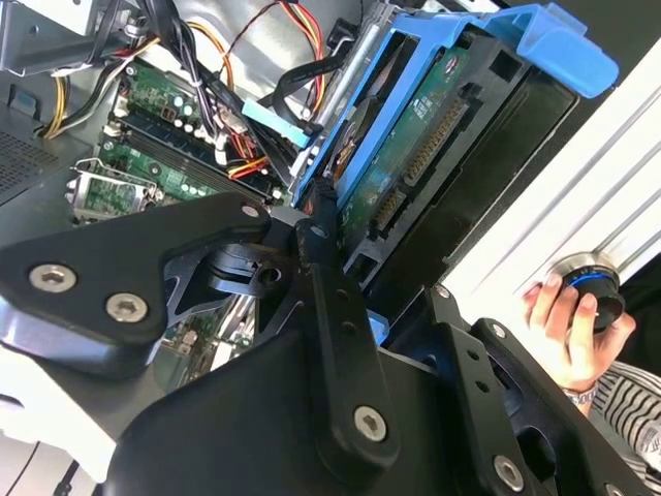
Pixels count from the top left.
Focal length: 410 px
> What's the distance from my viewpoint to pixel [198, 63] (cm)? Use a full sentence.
The depth of pixel [198, 63] is 27.9 cm.
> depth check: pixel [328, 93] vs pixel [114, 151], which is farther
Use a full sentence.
From the camera's viewpoint, the farther of pixel [328, 93] and pixel [114, 151] is pixel [114, 151].
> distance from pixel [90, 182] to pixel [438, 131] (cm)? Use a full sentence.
From pixel [90, 182] to pixel [438, 131] it is 35.5 cm.
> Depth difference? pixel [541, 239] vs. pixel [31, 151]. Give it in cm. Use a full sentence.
The depth of pixel [541, 239] exceeds that of pixel [31, 151] by 9.7 cm.
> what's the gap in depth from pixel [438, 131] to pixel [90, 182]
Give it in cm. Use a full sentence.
Along the depth axis, pixel [90, 182] lies beyond pixel [438, 131] by 25.7 cm.
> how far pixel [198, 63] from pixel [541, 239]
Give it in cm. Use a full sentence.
In the real scene, pixel [198, 63] and pixel [541, 239] are separated by 35.9 cm, point to point.
